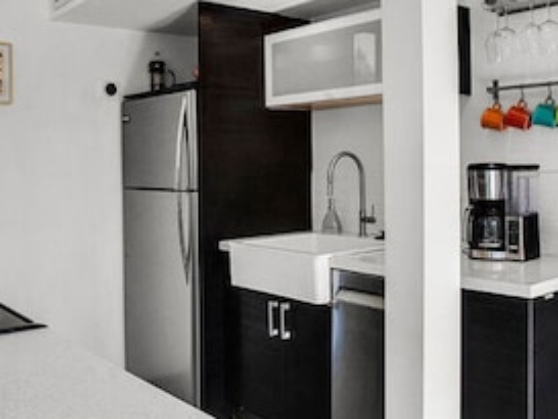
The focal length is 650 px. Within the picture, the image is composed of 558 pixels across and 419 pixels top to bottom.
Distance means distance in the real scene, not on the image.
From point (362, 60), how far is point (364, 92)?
0.50ft

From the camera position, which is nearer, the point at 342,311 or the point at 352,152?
the point at 342,311

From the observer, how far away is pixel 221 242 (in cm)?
325

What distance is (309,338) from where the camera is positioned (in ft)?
9.16

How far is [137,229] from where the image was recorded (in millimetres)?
3636

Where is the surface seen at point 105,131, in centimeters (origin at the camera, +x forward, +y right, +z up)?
(371, -101, 46)

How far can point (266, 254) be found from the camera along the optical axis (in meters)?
2.91

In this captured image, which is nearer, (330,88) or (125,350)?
(330,88)

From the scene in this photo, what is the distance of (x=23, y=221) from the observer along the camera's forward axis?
3447 mm

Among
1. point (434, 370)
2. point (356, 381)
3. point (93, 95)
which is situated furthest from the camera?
point (93, 95)

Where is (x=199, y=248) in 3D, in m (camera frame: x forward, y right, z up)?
(3.19, -0.40, -0.19)

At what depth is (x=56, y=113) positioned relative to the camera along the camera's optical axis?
352 centimetres

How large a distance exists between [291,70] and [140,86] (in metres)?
1.08

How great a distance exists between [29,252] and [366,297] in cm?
197

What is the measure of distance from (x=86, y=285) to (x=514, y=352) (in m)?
2.41

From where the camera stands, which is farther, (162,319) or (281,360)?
(162,319)

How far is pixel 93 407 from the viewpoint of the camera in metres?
1.10

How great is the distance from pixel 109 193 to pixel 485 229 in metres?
2.15

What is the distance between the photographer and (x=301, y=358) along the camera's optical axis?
9.33 feet

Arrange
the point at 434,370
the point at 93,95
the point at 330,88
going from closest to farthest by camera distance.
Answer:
1. the point at 434,370
2. the point at 330,88
3. the point at 93,95

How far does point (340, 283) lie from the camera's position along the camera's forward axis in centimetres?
256

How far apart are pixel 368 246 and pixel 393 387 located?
152cm

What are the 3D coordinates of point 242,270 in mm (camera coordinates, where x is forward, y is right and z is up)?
(3091, -180, -285)
